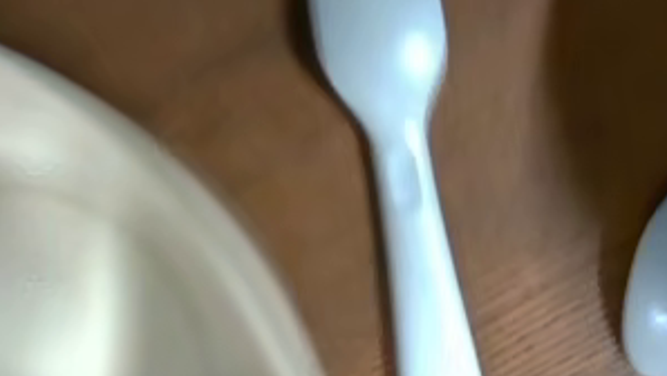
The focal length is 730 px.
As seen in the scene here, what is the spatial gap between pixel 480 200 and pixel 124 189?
8.1 cm

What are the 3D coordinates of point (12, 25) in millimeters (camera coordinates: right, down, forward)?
(-73, -37, 166)

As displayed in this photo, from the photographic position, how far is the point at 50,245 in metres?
0.17

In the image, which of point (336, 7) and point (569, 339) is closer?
point (336, 7)

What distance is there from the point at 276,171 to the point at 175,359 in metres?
0.05

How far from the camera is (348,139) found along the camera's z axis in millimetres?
167

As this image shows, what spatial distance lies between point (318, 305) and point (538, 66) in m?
0.07

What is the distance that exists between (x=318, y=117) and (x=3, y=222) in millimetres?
79

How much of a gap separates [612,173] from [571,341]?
4.0 centimetres

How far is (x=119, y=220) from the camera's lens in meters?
0.17

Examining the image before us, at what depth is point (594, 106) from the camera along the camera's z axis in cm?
16.4

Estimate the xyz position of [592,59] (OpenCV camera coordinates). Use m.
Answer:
(0.055, -0.027, 0.162)

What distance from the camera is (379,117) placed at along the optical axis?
0.16 meters

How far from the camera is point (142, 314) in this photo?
16.9 centimetres

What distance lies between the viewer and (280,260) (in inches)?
6.79

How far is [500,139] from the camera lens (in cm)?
16.6

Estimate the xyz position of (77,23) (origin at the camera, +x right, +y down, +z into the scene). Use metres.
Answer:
(-0.058, -0.037, 0.166)

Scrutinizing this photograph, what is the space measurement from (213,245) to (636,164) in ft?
0.32

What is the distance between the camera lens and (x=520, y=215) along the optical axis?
16.8 centimetres
